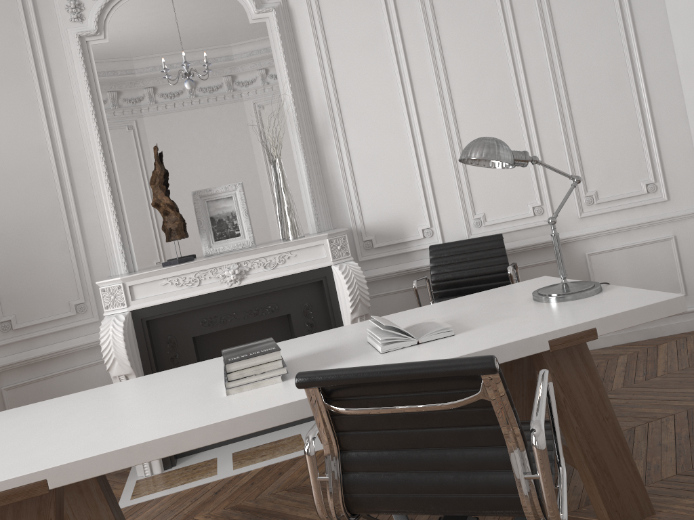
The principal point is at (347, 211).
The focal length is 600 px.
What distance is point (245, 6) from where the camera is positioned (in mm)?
4003

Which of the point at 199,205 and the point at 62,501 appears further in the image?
the point at 199,205

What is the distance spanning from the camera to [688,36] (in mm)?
3849

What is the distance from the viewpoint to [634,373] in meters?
3.46

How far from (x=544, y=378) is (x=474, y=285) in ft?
7.34

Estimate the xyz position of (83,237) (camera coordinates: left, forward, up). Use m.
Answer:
(1.66, 3.76, -0.16)

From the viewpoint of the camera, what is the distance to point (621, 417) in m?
2.93

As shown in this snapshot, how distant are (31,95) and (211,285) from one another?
1633 millimetres

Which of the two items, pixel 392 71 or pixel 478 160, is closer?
pixel 478 160

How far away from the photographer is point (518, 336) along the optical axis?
77.9 inches

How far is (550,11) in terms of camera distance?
4016mm

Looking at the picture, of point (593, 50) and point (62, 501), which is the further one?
point (593, 50)

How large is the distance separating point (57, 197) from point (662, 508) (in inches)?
138

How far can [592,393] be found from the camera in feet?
6.80

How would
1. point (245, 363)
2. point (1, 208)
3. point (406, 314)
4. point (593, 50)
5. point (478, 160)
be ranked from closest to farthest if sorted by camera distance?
point (245, 363) < point (478, 160) < point (406, 314) < point (1, 208) < point (593, 50)

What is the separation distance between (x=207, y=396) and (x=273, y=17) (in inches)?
109

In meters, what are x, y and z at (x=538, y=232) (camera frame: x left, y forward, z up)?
(-1.30, 4.05, -0.14)

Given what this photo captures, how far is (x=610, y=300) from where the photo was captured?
2193mm

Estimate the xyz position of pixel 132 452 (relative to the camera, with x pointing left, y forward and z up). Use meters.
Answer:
(0.60, 1.68, -0.68)

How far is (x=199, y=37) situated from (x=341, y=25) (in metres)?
0.96

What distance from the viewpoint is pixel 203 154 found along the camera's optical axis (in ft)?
12.8

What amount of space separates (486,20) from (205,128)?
79.4 inches

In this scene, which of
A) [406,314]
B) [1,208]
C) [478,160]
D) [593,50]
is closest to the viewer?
[478,160]
